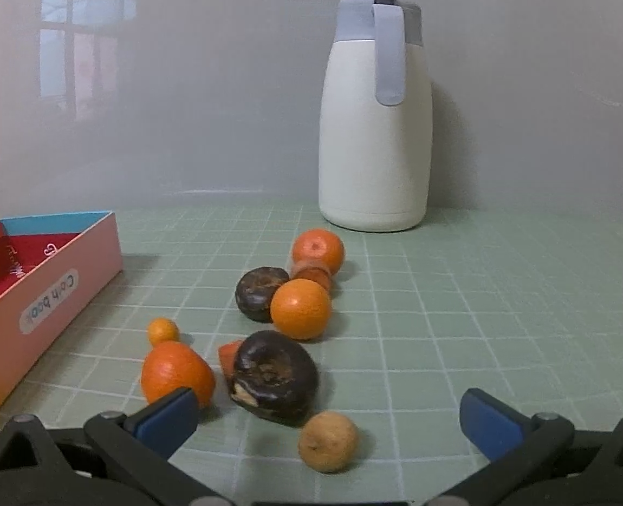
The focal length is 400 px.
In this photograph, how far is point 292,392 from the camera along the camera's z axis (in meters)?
0.176

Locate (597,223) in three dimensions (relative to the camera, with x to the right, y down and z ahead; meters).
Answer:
(0.430, -0.058, 0.498)

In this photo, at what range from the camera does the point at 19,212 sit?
588 millimetres

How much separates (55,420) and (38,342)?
0.070m

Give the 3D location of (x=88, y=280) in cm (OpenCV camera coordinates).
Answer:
(-17.9, 1.8, 28.7)

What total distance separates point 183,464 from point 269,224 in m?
0.321

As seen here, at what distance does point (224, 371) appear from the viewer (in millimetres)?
206

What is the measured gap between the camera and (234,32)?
465mm

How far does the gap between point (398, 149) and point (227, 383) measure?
11.43 inches

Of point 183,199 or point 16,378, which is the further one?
point 183,199

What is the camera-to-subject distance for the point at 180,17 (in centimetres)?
46.0

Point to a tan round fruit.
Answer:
(328, 440)

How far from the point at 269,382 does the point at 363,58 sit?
31.7 cm

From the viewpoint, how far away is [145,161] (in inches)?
21.22

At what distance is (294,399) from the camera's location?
0.570 feet

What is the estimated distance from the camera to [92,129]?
1.727 ft

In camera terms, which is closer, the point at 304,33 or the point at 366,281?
the point at 366,281

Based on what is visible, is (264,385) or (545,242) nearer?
(264,385)
